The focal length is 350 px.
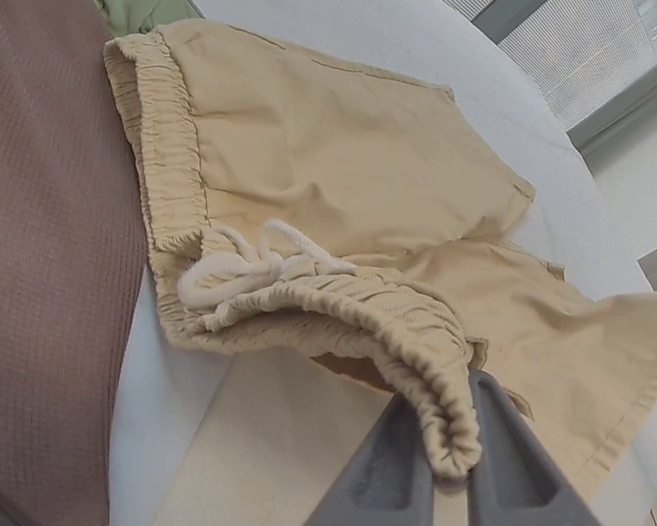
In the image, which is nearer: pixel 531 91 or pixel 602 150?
pixel 531 91

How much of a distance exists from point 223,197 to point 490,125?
1.825 feet

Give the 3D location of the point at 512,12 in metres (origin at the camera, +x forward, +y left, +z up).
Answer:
(1.035, -0.679, 0.990)

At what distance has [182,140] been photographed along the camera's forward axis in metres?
0.18

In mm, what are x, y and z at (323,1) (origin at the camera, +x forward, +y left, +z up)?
(409, 28, 350)

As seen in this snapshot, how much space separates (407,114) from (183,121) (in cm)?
28.0

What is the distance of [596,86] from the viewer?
1.40 m

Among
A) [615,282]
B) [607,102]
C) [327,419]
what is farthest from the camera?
[607,102]

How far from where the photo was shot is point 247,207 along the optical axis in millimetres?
199

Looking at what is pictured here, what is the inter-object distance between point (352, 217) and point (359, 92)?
0.17 metres

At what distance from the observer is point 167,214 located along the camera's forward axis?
17.4cm

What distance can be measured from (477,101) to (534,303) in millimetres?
459

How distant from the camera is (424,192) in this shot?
0.990 ft

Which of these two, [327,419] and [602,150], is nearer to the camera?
[327,419]

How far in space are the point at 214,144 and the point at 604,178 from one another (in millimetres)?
2252

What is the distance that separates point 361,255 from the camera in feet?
0.76

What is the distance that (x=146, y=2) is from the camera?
0.642 feet

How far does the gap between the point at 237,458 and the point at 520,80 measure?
133.7cm

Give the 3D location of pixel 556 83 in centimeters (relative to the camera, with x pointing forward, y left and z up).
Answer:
(138.2, -113.2, 90.6)

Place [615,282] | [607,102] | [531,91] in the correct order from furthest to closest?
[607,102] > [531,91] > [615,282]

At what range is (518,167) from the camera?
0.54 metres

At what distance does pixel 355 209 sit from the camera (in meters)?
0.23

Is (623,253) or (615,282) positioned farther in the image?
(623,253)
